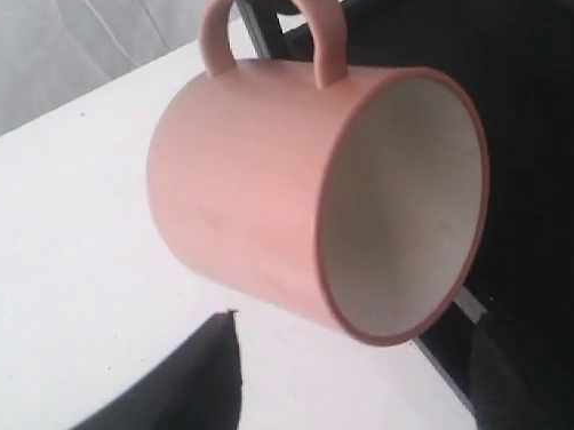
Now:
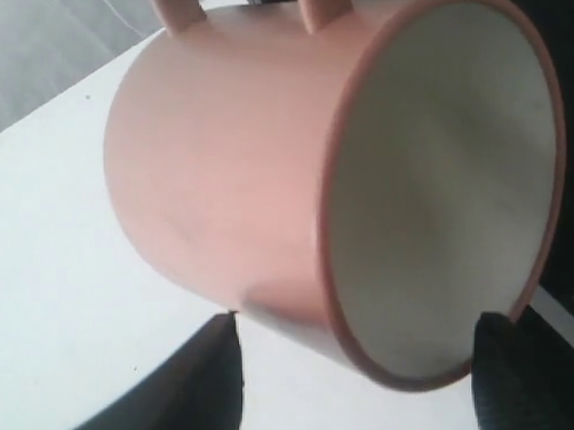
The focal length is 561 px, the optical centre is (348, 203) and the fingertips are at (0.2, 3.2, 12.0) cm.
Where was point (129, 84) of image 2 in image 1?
[175, 109]
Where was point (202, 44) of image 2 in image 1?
[235, 87]
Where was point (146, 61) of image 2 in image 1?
[190, 94]
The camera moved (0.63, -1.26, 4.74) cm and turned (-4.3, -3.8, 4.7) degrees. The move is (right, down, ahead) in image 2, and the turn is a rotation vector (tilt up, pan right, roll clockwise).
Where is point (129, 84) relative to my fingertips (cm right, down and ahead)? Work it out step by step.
Same point in image 1: (175, 109)
Lens distortion: small
Without the rotation = (175, 109) rotated by (4.3, 3.8, -4.7) degrees = (204, 80)
Disparity in x = 204 - 129 = 75 px
Pixels from centre = 204 - 348 = -144 px
Depth = (focal length · move right - pixels from centre · move ahead) / disparity = (561 · 0.63 - (-144) · 4.74) / 75 = (353.43 - (-682.56)) / 75 = 1035.99 / 75 = 13.8 cm
Right of the camera = (x - centre x) · depth / focal length = (129 - 348) · 13.8 / 561 = -5.4 cm
Down from the camera = (y - centre y) · depth / focal length = (84 - 203) · 13.8 / 561 = -2.9 cm
From the fingertips = (right, down, depth) - fingertips = (-5.4, -2.9, 13.8) - (0.2, 3.2, 12.0) = (-5.6, -6.1, 1.8) cm
Between the fingers? no
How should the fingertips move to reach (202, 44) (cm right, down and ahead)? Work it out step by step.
Same point in image 1: (235, 87)
Lens distortion: small
Without the rotation = (235, 87) rotated by (4.3, 3.8, -4.7) degrees = (261, 52)
Disparity in x = 261 - 202 = 59 px
Pixels from centre = 261 - 348 = -87 px
Depth = (focal length · move right - pixels from centre · move ahead) / disparity = (561 · 0.63 - (-87) · 4.74) / 59 = (353.43 - (-412.38)) / 59 = 765.81 / 59 = 13.0 cm
Right of the camera = (x - centre x) · depth / focal length = (202 - 348) · 13.0 / 561 = -3.4 cm
Down from the camera = (y - centre y) · depth / focal length = (44 - 203) · 13.0 / 561 = -3.7 cm
From the fingertips = (right, down, depth) - fingertips = (-3.4, -3.7, 13.0) - (0.2, 3.2, 12.0) = (-3.6, -6.9, 1.0) cm
Between the fingers? no
